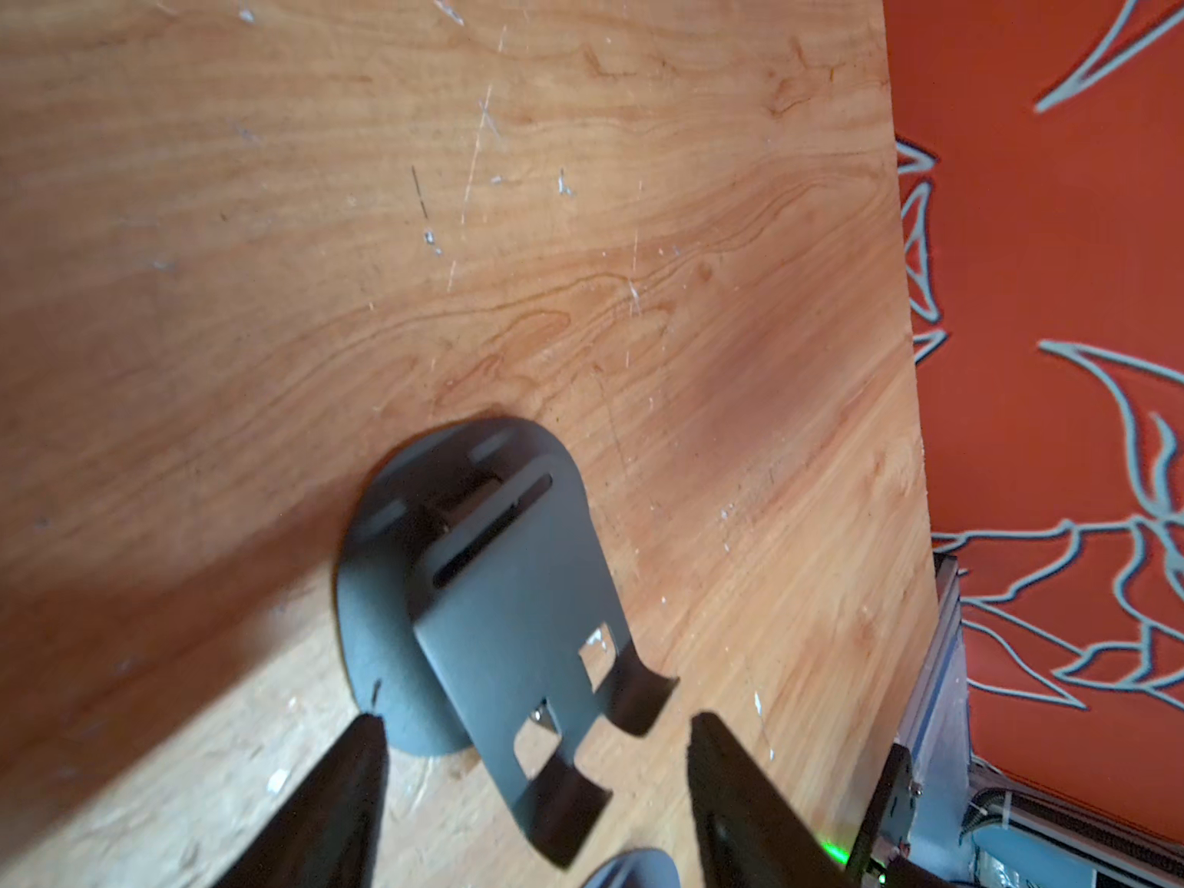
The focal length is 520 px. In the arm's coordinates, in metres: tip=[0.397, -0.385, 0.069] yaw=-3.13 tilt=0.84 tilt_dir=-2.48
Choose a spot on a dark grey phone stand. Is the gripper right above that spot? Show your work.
Dark grey phone stand: at (476, 590)
Going straight down, the gripper lands at: (452, 686)
Error right in the image ≈ 0.007 m
Error up in the image ≈ 0.019 m
Image right, in the arm's axes = (cos(yaw), sin(yaw)) = (cos(-3.13), sin(-3.13)) = (-1.000, -0.012)
Image up, in the arm's axes = (-sin(yaw), cos(yaw)) = (0.012, -1.000)
Move = error right * image right + error up * image up = 0.007 * (-1.000, -0.012) + 0.019 * (0.012, -1.000) = (-0.007, -0.019) m
New position = tip + move = (0.397, -0.385) + (-0.007, -0.019) = (0.390, -0.404) m
Distance to move = sqrt((-0.007)^2 + (-0.019)^2) = 0.02025 m
Lined up (within 0.02 m)? 0.02025 >= 0.02, so no
